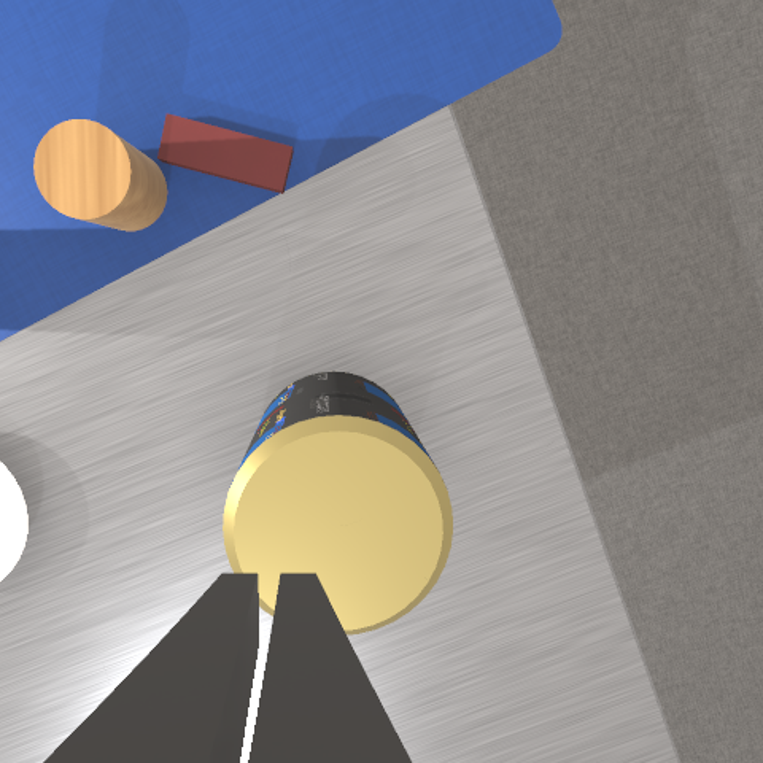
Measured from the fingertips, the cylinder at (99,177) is 18 centimetres away.
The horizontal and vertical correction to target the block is 3 centimetres to the left and 12 centimetres up.
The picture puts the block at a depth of 28 centimetres.
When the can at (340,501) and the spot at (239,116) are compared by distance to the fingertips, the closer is the can at (340,501).
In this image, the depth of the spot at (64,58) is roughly 28 centimetres.
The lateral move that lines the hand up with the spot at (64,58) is 10 centimetres to the left.
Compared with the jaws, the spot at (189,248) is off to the left.
